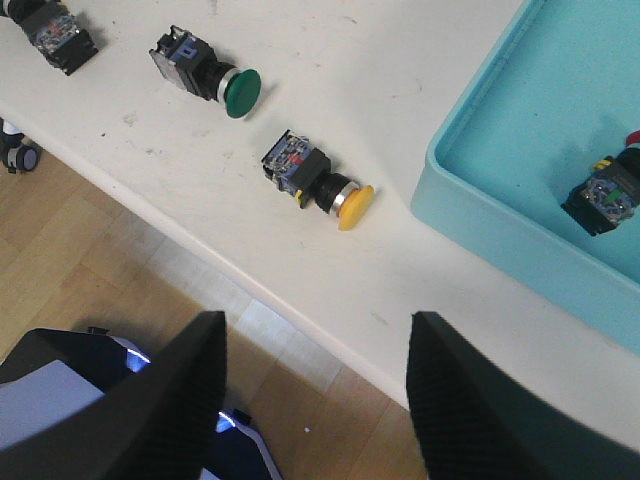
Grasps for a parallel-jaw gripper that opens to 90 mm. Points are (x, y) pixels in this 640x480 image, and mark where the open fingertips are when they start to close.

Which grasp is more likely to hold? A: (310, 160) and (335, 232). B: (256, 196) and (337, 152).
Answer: B

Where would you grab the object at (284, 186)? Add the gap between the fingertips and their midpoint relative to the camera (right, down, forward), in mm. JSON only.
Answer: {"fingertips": [[290, 219], [338, 159]], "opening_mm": 60, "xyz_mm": [-2, -29, 366]}

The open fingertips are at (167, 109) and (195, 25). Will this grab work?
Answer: Yes

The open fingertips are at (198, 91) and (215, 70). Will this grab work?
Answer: No

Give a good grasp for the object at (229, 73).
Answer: [[186, 104], [226, 57]]

